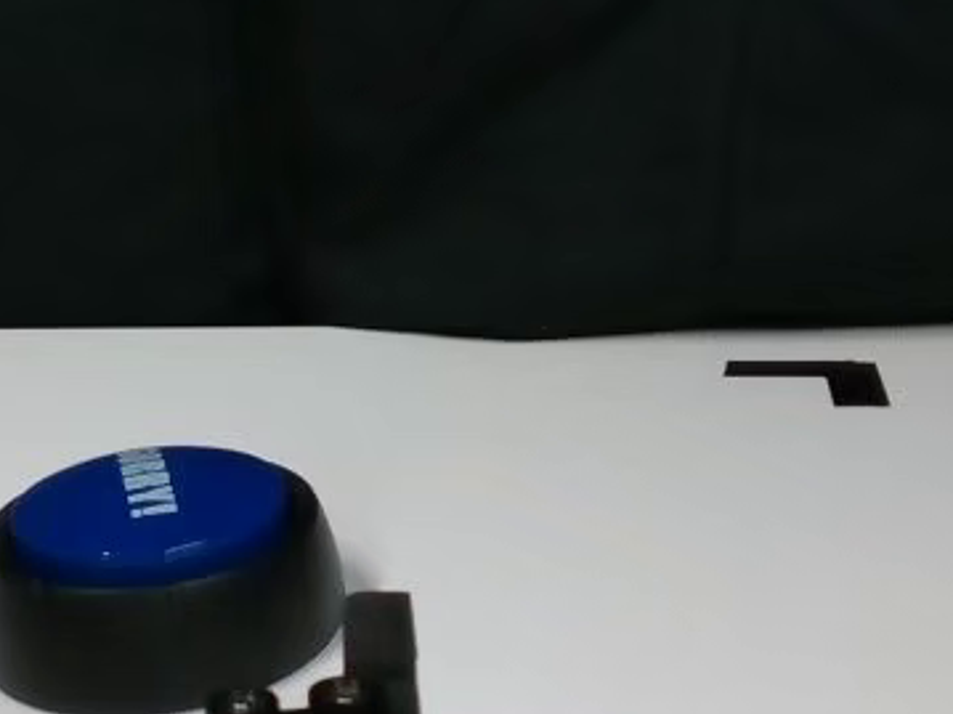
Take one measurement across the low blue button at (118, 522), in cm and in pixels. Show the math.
Actual size ≈ 6.4 cm
Opposite edges: (10, 538), (289, 498)
Size in the image = √((289 − 10)² + (538 − 498)²) = 282 px
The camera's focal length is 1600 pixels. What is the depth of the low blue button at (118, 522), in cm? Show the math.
Depth = focal length × actual size / size in the image = 1600 × 6.4 / 282 = 36.3 cm
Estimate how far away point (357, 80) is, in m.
0.563
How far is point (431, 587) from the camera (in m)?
0.396
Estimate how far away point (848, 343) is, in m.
0.541
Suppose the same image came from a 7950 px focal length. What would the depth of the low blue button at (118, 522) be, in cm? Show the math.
Depth = focal length × actual size / size in the image = 7950 × 6.4 / 282 = 180.4 cm
